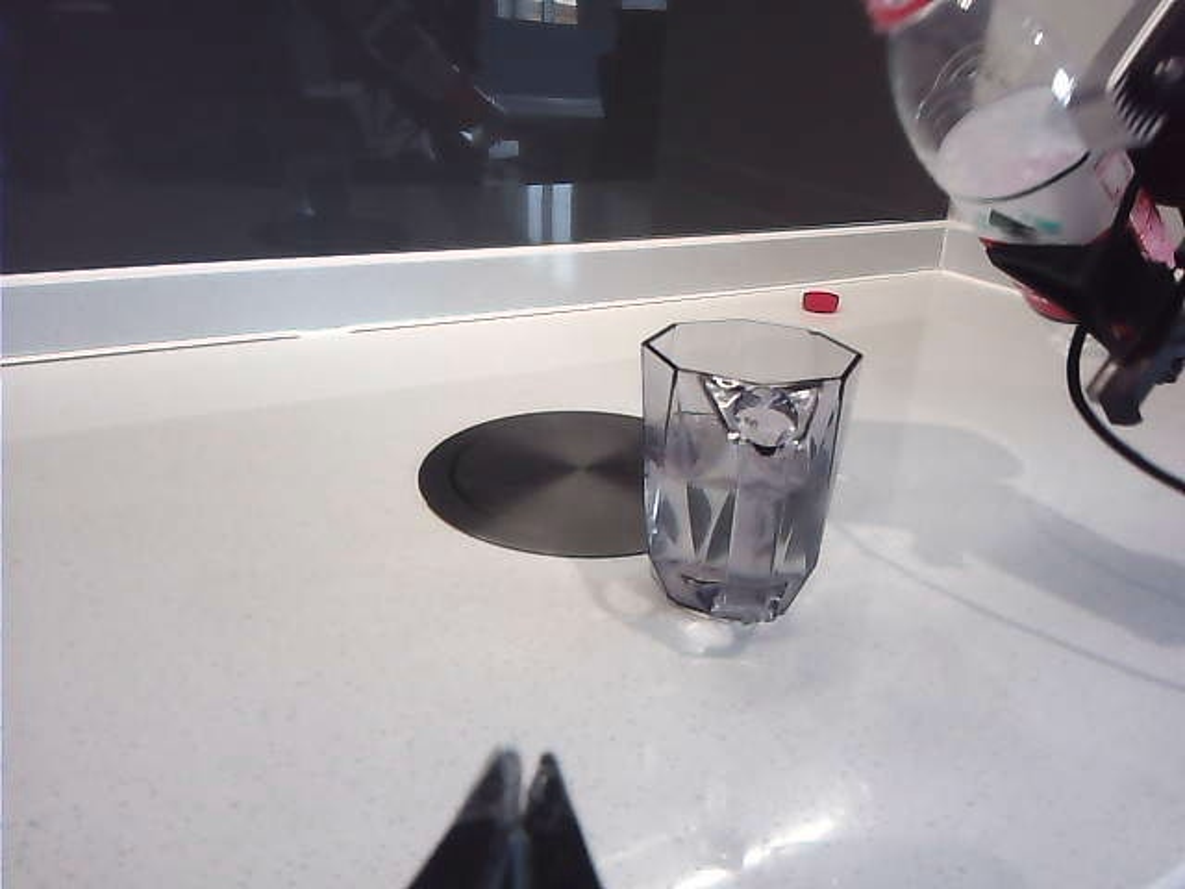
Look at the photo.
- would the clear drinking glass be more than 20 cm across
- no
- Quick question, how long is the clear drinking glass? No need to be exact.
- 12 cm or so.
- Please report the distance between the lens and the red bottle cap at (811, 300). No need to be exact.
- Roughly 78 cm from the viewpoint.
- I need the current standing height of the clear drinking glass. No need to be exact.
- I'd say 10 cm.
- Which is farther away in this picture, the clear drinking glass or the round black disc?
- Probably the round black disc.
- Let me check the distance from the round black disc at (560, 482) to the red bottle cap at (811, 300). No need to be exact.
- They're about 43 cm apart.
